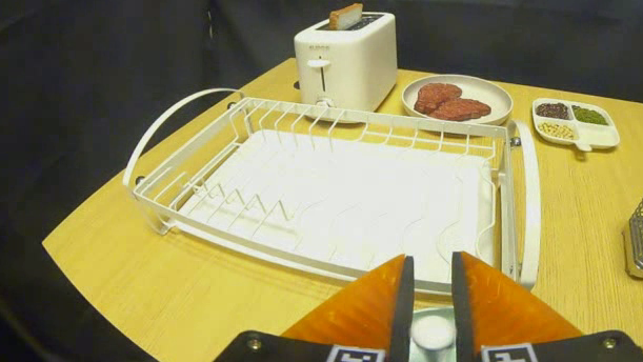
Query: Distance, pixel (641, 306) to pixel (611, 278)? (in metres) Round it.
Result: 0.05 metres
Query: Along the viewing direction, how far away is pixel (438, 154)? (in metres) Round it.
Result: 0.46 metres
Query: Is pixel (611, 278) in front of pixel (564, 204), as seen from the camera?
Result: yes
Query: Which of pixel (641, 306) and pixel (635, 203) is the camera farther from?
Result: pixel (635, 203)
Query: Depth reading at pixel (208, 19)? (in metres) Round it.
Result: 0.87 metres
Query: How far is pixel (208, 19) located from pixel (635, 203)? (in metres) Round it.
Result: 1.09 metres
